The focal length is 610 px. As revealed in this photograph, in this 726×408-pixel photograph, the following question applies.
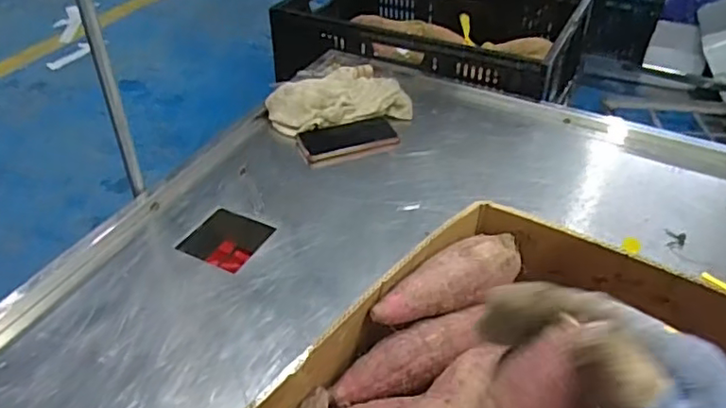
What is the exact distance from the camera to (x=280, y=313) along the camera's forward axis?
2.390 ft

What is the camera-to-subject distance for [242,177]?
929 millimetres

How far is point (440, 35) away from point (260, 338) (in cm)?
93.4

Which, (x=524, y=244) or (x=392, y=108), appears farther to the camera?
(x=392, y=108)

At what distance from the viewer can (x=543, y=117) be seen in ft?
3.490

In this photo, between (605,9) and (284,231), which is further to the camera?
(605,9)

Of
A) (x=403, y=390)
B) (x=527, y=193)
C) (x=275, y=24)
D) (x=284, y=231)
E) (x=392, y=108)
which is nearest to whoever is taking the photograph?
(x=403, y=390)

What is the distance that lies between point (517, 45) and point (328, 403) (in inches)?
40.79

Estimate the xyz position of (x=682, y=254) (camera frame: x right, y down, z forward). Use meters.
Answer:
(0.428, 0.068, 0.816)

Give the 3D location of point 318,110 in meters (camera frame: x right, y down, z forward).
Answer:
(-0.074, -0.154, 1.006)

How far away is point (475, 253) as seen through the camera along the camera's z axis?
53.6cm

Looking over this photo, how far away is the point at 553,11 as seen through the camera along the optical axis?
1326 millimetres

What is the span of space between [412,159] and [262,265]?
320 mm

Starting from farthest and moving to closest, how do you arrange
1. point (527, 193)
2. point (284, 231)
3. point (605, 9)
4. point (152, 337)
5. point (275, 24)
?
point (605, 9) > point (275, 24) > point (527, 193) > point (284, 231) > point (152, 337)

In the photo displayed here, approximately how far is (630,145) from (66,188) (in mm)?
1685

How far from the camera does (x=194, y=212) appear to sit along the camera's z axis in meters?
0.870

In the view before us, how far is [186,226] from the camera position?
0.849 m

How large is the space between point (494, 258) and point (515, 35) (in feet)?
3.150

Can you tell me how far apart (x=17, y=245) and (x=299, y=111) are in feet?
4.592

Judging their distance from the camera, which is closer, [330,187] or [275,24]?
[330,187]

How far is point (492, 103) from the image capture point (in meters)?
1.081

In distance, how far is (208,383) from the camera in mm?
659

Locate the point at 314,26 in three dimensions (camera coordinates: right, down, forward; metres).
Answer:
(-0.099, -0.362, 1.245)
